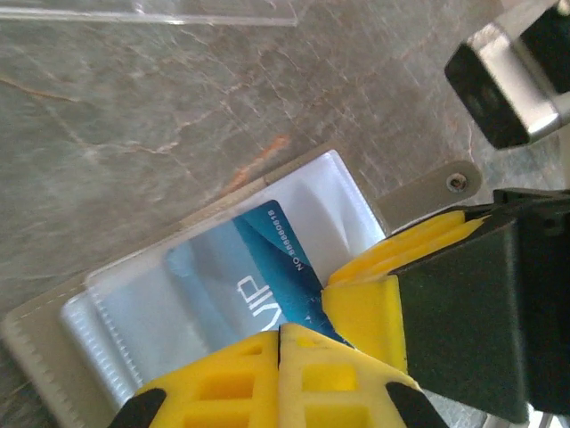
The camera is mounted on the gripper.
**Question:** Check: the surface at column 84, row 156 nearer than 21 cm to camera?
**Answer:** yes

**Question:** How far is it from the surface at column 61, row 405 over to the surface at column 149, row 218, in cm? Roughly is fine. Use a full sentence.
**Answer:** From the surface at column 61, row 405 to the surface at column 149, row 218 it is 6 cm.

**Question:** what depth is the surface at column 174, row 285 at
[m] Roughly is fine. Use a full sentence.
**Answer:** In this image, the depth of the surface at column 174, row 285 is roughly 0.12 m.

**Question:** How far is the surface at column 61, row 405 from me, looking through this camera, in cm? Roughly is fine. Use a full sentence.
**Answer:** The distance between the lens and the surface at column 61, row 405 is 9 cm.

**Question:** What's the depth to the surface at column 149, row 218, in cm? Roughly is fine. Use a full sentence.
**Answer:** The distance from the camera to the surface at column 149, row 218 is 12 cm.

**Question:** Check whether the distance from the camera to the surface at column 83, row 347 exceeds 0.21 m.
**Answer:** no

